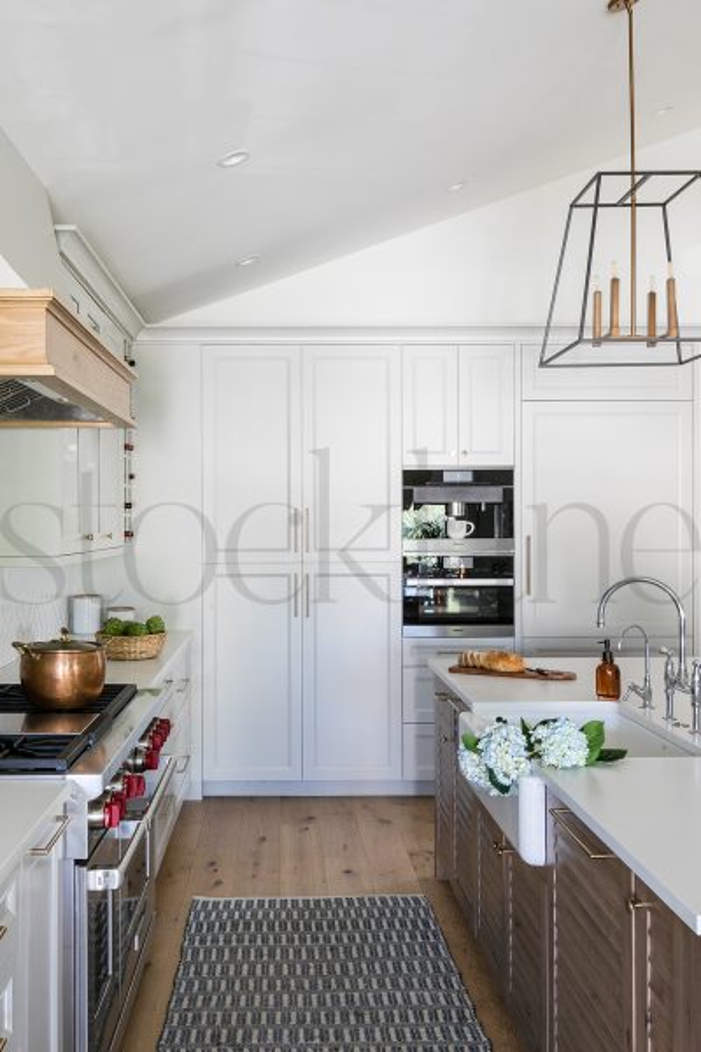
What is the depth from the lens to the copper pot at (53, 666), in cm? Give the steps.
Opposite edges: (19, 671), (106, 671)
Real size across the line of sight ~ 24.5 cm
Size in pixels = 106 - 19 = 87 px
Focal length ~ 920 px
Depth = focal length * real size / size in pixels = 920 * 24.5 / 87 = 259.1 cm
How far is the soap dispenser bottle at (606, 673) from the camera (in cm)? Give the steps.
Opposite edges: (608, 639), (608, 700)
Real size across the line of sight ~ 19.2 cm
Size in pixels = 700 - 639 = 61 px
Depth = focal length * real size / size in pixels = 920 * 19.2 / 61 = 289.6 cm
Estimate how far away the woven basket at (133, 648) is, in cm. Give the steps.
Opposite edges: (100, 644), (166, 640)
Real size across the line of sight ~ 28.3 cm
Size in pixels = sqrt((166 - 100)**2 + (644 - 640)**2) = 66 px
Depth = focal length * real size / size in pixels = 920 * 28.3 / 66 = 394.5 cm
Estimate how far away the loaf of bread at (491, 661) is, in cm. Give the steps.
Opposite edges: (458, 658), (526, 664)
Real size across the line of sight ~ 24.8 cm
Size in pixels = sqrt((526 - 458)**2 + (664 - 658)**2) = 68 px
Depth = focal length * real size / size in pixels = 920 * 24.8 / 68 = 335.5 cm
